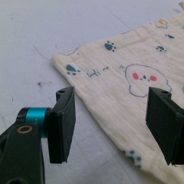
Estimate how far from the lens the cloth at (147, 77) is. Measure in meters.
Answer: roughly 0.194 m
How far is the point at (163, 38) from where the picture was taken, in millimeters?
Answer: roughly 258 mm
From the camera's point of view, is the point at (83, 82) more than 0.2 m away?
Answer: no
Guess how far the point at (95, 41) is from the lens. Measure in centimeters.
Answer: roughly 21.5 cm
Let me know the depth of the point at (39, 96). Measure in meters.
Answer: roughly 0.149 m
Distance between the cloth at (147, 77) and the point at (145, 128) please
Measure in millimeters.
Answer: roughly 69 mm
